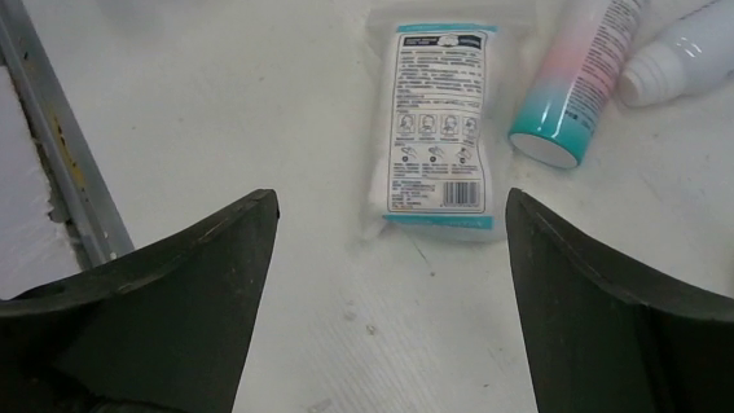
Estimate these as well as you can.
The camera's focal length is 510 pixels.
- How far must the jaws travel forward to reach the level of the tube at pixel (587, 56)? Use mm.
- 138 mm forward.
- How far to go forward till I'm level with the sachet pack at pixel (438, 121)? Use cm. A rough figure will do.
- About 11 cm along the axis.
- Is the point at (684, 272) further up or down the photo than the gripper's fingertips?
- The point at (684, 272) is further down in the photo.
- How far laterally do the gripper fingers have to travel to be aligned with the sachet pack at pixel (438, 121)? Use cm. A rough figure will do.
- Close to 2 cm right.
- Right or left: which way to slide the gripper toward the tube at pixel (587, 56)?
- Confirmed: right.
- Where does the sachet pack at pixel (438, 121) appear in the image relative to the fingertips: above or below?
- The sachet pack at pixel (438, 121) appears above the fingertips in the image.
